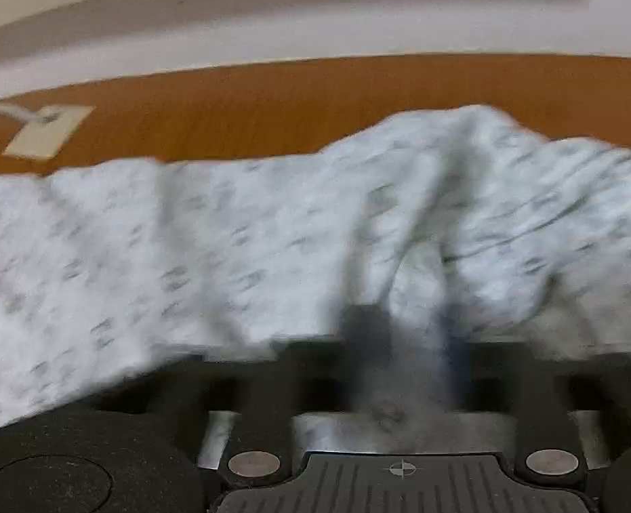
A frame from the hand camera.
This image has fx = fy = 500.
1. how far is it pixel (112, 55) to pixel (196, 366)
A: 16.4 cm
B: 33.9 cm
B
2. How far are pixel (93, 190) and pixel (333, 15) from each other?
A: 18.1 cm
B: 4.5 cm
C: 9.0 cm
A
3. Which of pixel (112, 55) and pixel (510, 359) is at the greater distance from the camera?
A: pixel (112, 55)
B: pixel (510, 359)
A
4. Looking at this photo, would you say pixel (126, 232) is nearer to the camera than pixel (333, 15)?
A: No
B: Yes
B
